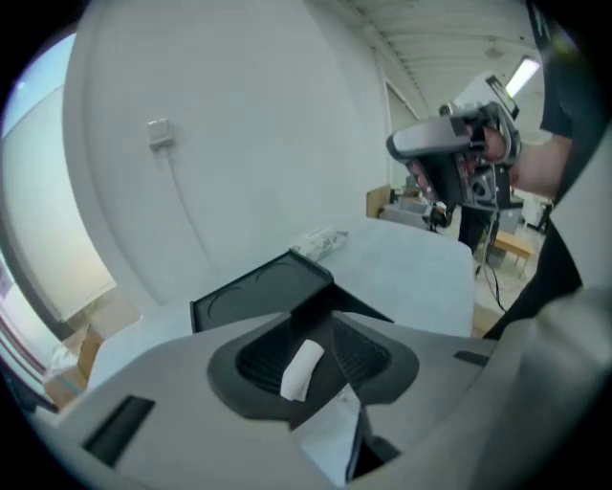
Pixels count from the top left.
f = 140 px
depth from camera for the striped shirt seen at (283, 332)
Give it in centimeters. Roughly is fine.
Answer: Striped shirt not found
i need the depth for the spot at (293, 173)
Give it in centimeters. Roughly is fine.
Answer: 68
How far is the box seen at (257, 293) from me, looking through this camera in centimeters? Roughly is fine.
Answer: 25
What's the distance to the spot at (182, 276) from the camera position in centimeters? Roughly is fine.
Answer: 46
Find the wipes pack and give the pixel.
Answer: (320, 241)
